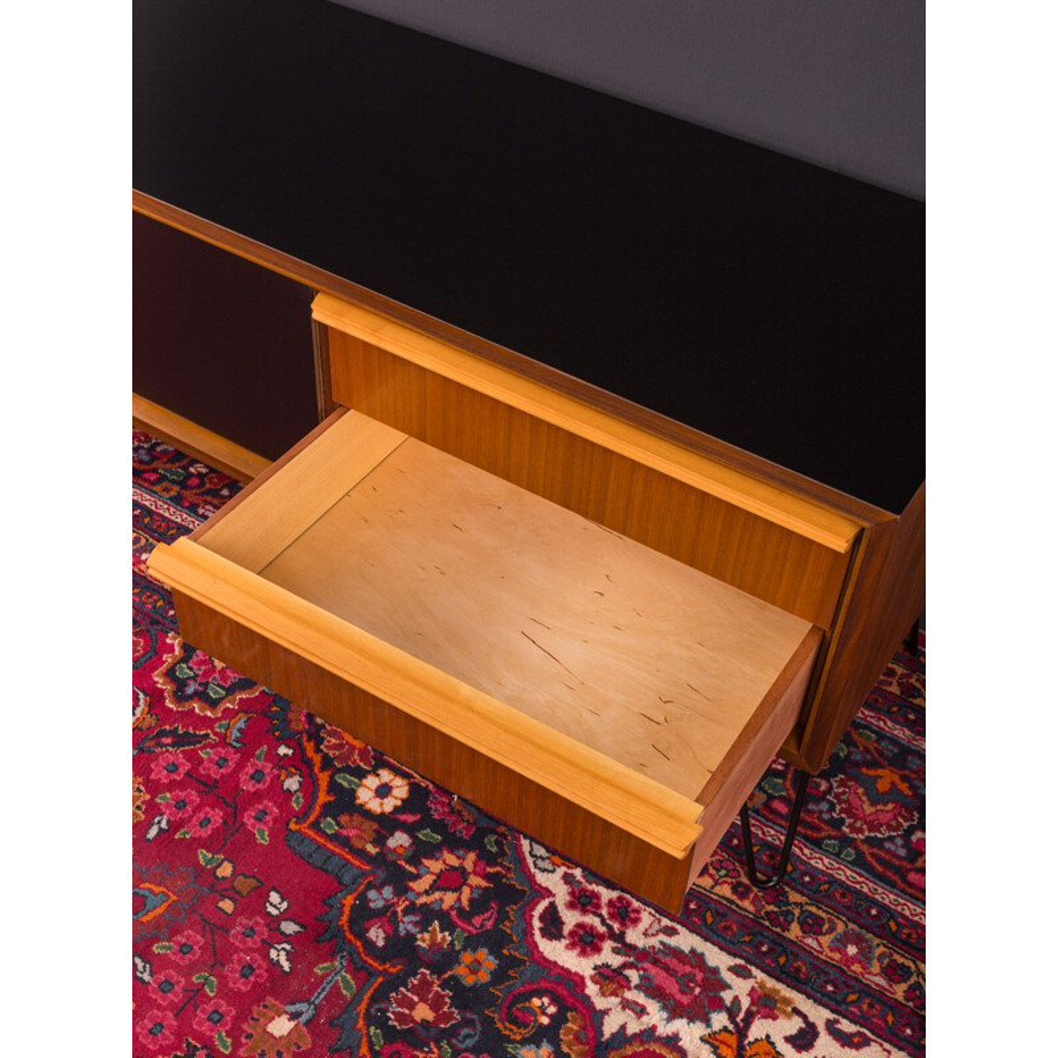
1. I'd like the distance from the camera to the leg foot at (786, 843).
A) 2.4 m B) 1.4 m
A)
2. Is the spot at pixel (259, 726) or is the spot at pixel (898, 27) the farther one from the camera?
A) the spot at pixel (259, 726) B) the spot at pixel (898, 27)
A)
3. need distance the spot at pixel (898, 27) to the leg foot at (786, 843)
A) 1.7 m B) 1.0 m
B)
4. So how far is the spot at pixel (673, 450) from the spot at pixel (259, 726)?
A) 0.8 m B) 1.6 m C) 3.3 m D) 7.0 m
A)
